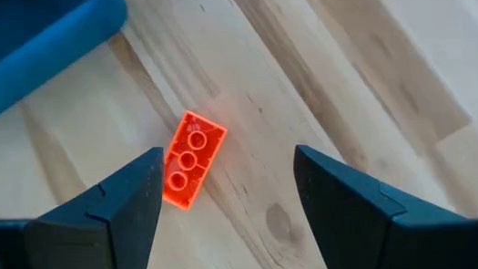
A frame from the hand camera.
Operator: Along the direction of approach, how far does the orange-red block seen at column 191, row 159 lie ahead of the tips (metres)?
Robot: 0.088 metres.
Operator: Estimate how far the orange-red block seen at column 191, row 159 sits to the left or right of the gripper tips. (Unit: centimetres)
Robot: Left 2.0 centimetres.
